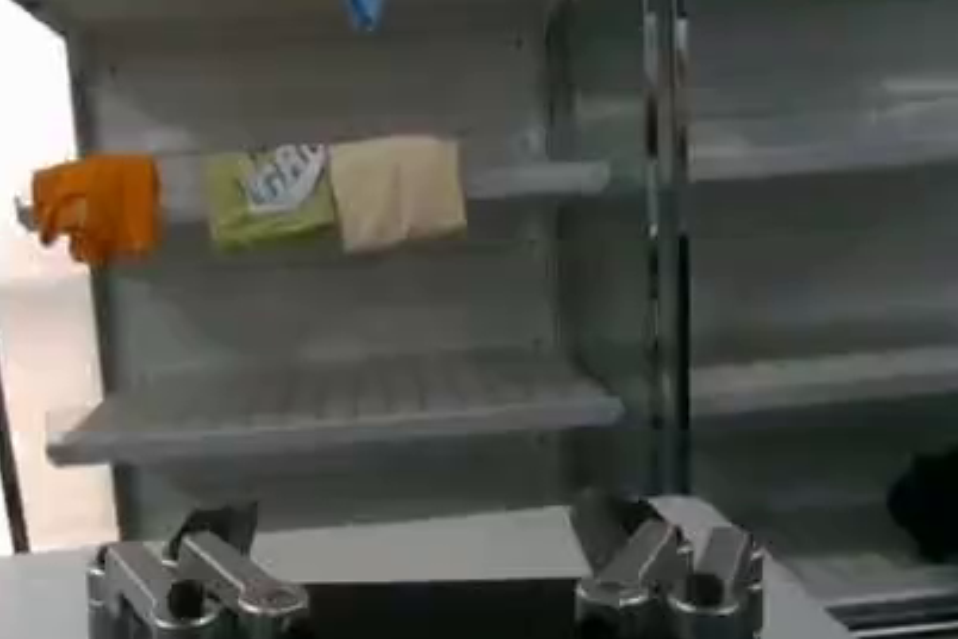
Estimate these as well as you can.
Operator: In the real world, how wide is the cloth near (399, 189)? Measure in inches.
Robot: 7.2 inches
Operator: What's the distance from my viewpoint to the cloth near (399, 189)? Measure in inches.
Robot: 46.2 inches
